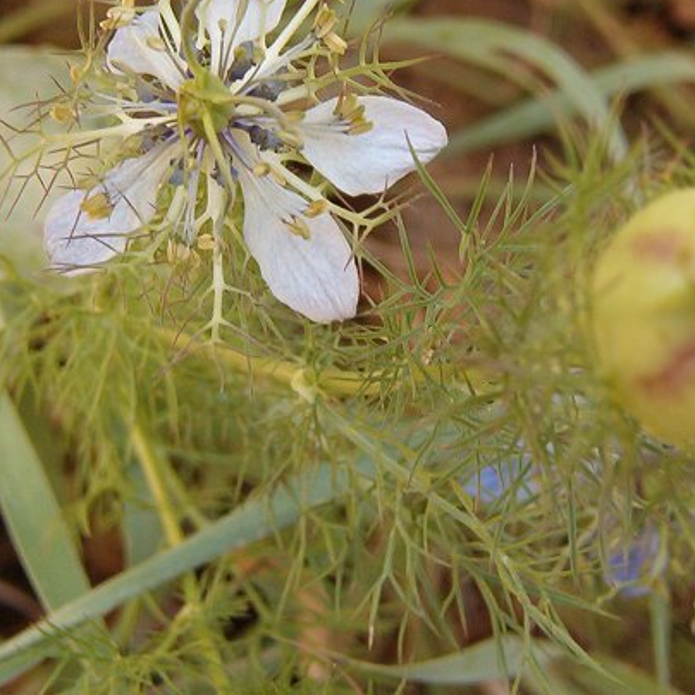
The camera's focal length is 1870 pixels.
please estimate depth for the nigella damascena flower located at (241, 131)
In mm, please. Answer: 182 mm from the camera.
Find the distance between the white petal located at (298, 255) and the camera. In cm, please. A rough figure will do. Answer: Roughly 18 cm.
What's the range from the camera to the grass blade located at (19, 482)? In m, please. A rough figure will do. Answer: About 0.22 m.
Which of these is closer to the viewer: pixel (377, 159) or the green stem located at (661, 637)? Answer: It's pixel (377, 159).
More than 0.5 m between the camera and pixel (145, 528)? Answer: no
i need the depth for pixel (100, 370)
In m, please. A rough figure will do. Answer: Close to 0.21 m.
